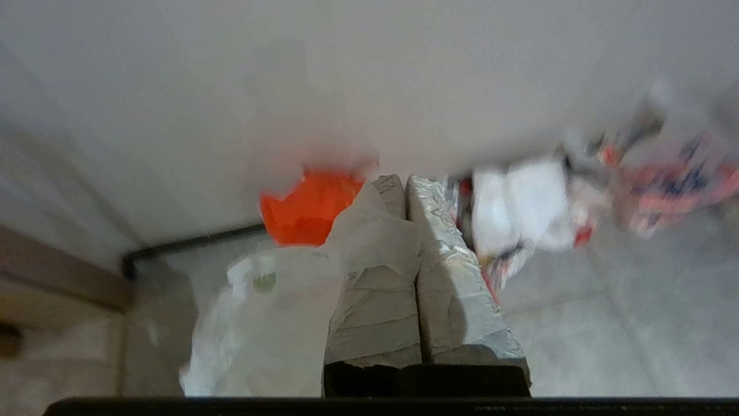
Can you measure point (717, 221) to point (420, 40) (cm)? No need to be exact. It's about 99 centimetres.
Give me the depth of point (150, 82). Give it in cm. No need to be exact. Estimated at 55 centimetres.
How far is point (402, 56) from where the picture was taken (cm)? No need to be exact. 61 centimetres from the camera.
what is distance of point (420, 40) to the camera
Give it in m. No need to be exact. It's 0.58 metres away.
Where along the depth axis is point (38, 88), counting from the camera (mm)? Around 519 millimetres.
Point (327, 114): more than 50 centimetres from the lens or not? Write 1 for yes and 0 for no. 1
